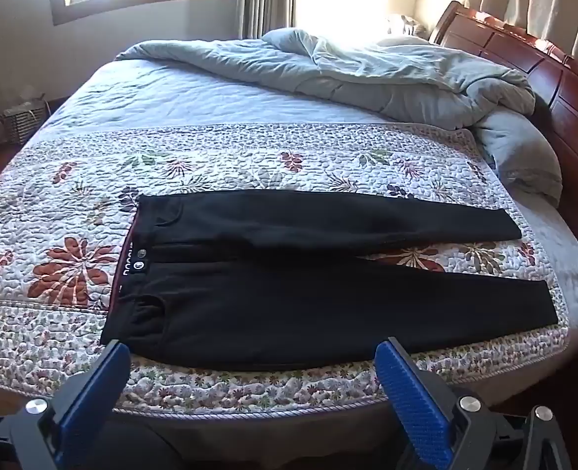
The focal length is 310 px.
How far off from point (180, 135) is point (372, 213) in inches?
22.66

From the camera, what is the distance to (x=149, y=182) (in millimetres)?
629

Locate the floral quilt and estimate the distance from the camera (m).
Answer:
[20, 224], 0.484 m

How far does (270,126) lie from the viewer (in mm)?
882

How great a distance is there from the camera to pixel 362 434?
0.417 meters

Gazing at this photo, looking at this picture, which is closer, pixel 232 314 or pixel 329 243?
pixel 232 314

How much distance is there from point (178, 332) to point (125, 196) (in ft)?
1.158

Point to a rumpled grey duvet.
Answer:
(353, 70)

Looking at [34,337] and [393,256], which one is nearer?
[34,337]

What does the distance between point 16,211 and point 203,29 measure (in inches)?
74.11

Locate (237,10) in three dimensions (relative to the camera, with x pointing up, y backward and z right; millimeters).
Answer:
(1514, -1616, -287)

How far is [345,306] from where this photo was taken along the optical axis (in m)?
0.462

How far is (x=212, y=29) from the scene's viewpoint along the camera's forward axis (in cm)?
176.6

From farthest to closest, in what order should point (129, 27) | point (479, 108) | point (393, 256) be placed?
point (129, 27) → point (479, 108) → point (393, 256)

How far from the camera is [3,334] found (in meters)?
0.317

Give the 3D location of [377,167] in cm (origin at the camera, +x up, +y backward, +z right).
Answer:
(17.8, -76.3, 23.5)

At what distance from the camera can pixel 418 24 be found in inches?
61.84

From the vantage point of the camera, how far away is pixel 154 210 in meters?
0.562

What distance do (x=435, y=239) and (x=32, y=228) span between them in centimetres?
85.6
